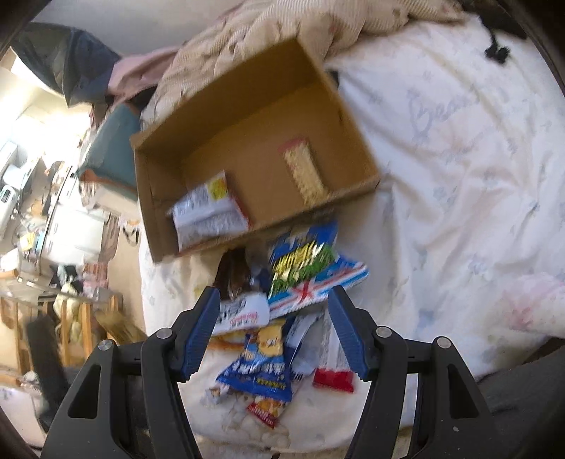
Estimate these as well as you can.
How much distance separates the camera from point (398, 120)? Answer: around 0.221 m
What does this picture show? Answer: A black two-fingered gripper is held over a pile of colourful packages beside a cardboard box on a white printed sheet, with a cluttered room at the left.
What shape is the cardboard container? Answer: It is rectangular.
I'd like the distance from the camera to the tan wafer bar at (305, 173). Answer: around 0.259 m
If you stretched a string from the box at (357, 176) straight to the tan wafer bar at (305, 173), how long would it be? Answer: around 0.064 m
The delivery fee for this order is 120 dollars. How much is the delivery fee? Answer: 120 dollars
What distance separates point (228, 212) from the camera? Answer: around 0.278 m
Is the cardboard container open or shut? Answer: Open
